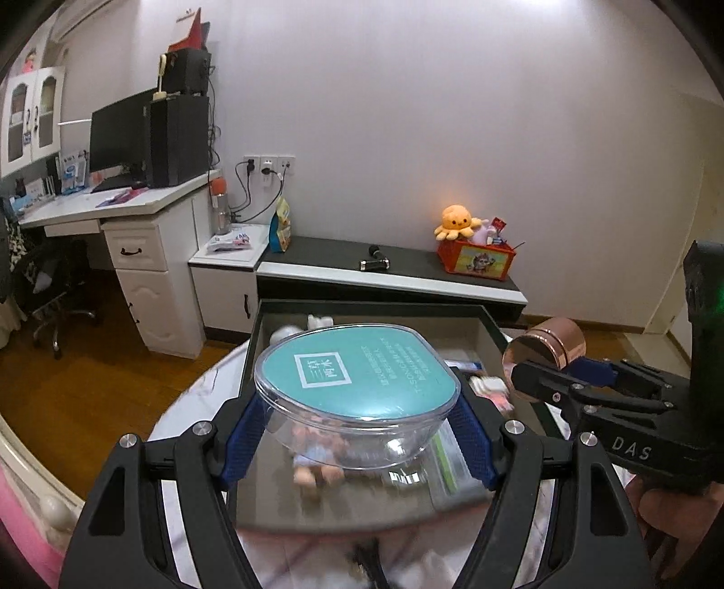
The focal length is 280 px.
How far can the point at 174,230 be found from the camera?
842 millimetres

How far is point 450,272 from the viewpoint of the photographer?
1.195 metres

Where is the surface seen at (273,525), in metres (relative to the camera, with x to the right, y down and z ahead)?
(-0.051, 0.142, 0.125)

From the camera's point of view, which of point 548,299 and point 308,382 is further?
point 548,299

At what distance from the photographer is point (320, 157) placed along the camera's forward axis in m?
1.110

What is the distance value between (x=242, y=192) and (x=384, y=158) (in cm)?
67.1

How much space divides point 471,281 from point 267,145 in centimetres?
109.4

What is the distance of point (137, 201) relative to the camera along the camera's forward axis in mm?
699

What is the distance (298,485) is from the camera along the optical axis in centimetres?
16.1

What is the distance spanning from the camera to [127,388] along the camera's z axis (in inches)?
34.47

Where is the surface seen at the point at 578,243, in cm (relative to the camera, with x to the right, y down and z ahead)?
(137.5, -33.9, 129.1)

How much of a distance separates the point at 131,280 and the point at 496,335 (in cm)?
117.3

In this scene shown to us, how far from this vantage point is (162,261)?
0.802 metres

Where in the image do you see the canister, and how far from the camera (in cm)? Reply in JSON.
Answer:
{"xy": [548, 349], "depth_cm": 12.9}

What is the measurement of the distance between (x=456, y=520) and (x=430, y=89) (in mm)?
1331

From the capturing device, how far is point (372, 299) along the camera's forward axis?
107.3cm

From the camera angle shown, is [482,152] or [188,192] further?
[482,152]

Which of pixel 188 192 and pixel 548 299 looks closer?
pixel 188 192

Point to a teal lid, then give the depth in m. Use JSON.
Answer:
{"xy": [357, 385], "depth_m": 0.086}
